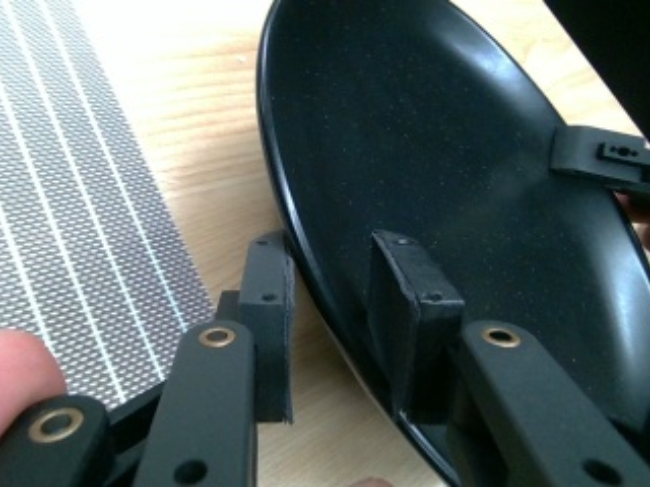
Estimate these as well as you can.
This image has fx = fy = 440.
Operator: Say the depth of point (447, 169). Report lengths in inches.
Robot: Looks like 8.0 inches.
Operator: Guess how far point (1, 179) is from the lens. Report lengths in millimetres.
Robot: It's roughly 131 millimetres from the lens.
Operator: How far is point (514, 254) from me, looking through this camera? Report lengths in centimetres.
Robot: 20.5 centimetres from the camera.
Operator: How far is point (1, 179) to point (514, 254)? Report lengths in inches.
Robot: About 8.0 inches apart.
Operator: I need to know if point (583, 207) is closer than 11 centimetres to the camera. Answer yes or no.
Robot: No.
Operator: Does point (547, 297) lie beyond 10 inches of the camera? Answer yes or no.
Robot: No.
